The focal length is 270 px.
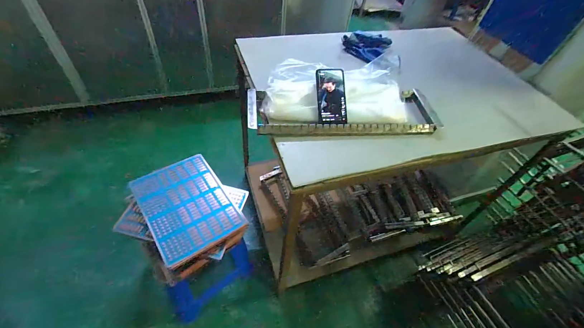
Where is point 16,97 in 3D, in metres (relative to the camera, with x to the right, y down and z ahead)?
(-1.496, -0.363, 1.489)

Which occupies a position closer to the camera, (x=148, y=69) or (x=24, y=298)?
(x=24, y=298)

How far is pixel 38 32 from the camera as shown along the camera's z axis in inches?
54.91

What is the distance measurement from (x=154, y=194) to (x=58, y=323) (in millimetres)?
793

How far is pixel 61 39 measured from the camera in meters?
1.450

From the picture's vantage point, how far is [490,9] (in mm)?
1178

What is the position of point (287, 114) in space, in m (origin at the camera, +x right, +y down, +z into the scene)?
(-0.011, -0.136, 0.750)

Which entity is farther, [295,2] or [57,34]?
[295,2]

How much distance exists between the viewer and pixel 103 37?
5.036 ft

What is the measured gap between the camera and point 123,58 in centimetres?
161.9

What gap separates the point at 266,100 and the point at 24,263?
1256 millimetres

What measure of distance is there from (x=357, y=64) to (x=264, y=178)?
0.720 metres

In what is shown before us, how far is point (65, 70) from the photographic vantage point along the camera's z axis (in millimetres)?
1529

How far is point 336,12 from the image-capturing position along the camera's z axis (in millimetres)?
1881

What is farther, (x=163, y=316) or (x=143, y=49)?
(x=143, y=49)

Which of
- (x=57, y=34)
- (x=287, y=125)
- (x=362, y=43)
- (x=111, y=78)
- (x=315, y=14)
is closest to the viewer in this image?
(x=287, y=125)

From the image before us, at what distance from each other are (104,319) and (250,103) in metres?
1.115

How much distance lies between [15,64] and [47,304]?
1221mm

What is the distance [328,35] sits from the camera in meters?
1.110

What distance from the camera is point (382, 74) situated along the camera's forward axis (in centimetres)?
81.1

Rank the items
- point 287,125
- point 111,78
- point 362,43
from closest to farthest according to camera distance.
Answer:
point 287,125, point 362,43, point 111,78

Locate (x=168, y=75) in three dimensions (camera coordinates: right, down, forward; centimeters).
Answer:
(-74.0, -53.0, 164.6)

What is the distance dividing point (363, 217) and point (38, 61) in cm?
185.6
